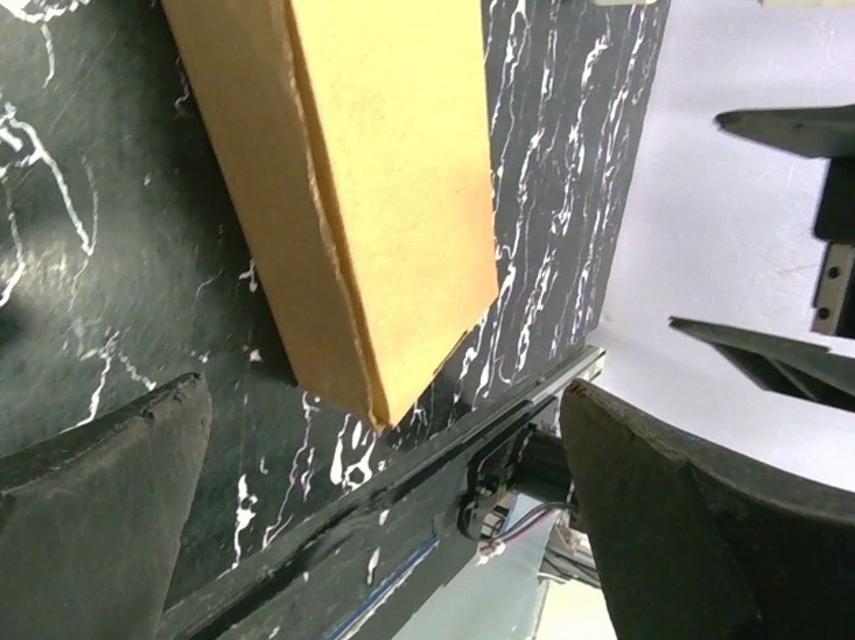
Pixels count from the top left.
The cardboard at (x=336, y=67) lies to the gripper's left.
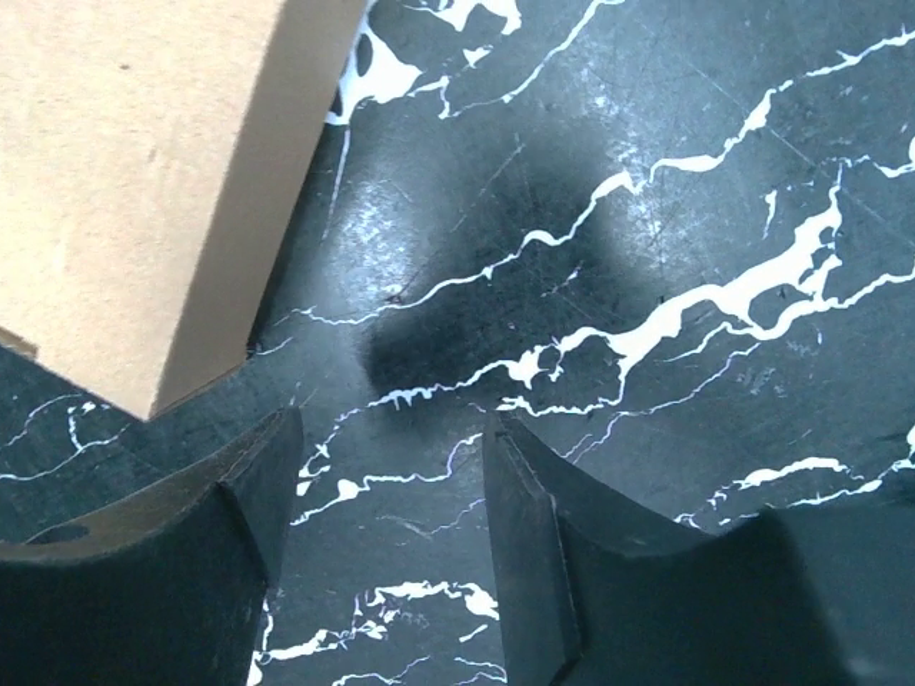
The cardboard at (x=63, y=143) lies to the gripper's left.
